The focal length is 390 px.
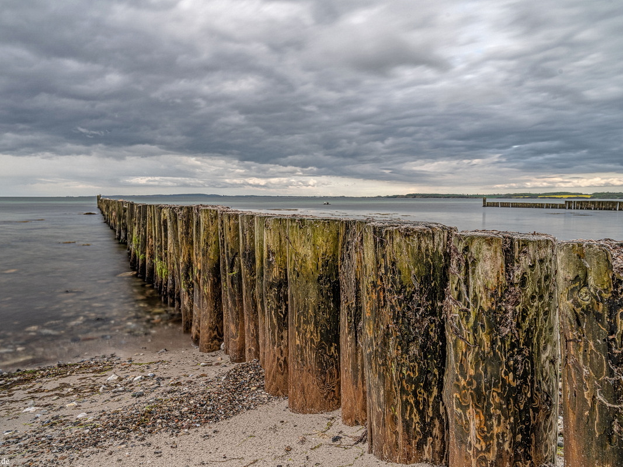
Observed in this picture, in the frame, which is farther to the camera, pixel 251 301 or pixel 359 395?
pixel 251 301

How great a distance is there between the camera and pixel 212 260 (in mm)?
5596

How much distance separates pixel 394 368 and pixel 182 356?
12.8ft

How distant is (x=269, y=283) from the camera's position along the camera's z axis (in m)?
3.83

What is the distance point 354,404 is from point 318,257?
3.89 ft

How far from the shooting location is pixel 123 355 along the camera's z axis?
18.8ft

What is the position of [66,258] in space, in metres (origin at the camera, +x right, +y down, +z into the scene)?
(-8.98, 0.94, 14.00)

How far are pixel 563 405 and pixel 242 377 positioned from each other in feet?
10.1

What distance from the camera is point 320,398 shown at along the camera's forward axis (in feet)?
10.9

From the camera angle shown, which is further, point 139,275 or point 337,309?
point 139,275

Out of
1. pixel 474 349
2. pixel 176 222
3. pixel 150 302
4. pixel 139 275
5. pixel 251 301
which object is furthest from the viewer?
pixel 139 275

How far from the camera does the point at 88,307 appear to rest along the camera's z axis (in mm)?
8145

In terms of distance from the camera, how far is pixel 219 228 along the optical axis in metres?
5.29

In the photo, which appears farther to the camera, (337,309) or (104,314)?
(104,314)

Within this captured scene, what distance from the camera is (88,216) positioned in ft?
137

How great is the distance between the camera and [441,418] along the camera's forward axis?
250 centimetres

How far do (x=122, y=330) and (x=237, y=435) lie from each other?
466 centimetres

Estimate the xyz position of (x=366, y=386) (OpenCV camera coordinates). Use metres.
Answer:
(0.40, 1.12, 2.86)

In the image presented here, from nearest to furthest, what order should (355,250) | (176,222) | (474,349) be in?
(474,349) → (355,250) → (176,222)

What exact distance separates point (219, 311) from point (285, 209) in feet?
154

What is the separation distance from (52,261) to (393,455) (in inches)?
567

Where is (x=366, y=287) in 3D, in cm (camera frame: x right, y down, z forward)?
(37, 37, 265)

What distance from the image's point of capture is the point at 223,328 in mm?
5435
